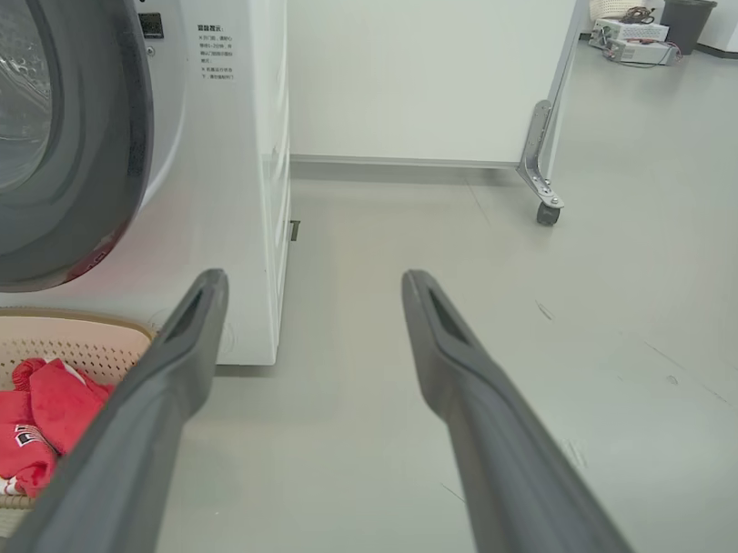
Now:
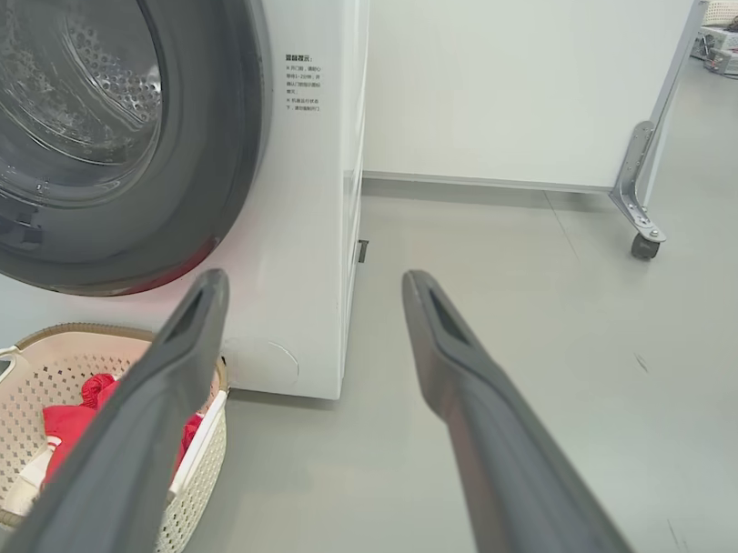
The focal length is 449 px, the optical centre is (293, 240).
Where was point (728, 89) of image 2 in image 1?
[624, 75]
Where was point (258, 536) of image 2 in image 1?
[201, 496]
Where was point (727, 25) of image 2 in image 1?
[621, 16]
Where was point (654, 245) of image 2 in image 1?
[555, 211]
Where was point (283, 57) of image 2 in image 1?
[195, 28]
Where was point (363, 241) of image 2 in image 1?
[295, 221]
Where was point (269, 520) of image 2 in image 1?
[211, 481]
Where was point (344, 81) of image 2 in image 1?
[254, 50]
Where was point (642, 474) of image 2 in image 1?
[547, 407]
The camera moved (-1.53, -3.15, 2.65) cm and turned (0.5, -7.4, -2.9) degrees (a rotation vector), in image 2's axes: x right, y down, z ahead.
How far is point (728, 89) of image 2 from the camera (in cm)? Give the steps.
Same point in image 1: (624, 75)
Lens distortion: too large to triangulate
Estimated depth ≈ 179.1 cm
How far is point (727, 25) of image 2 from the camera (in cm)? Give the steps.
Same point in image 1: (621, 16)
Lens distortion: too large to triangulate
Estimated depth ≈ 220.3 cm
